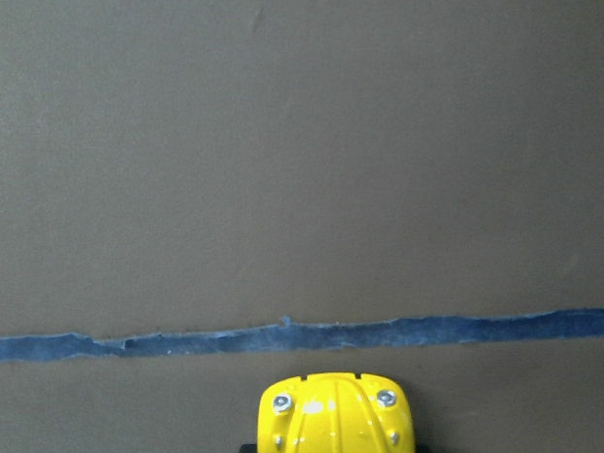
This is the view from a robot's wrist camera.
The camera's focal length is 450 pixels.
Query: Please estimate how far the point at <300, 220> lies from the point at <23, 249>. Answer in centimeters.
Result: ~9.5cm
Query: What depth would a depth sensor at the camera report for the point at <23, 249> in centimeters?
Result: ~15.5cm
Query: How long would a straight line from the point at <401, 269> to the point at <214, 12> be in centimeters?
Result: ~10.8cm
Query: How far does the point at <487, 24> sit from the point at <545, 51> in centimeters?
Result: ~2.1cm
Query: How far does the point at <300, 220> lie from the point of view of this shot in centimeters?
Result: ~15.3cm
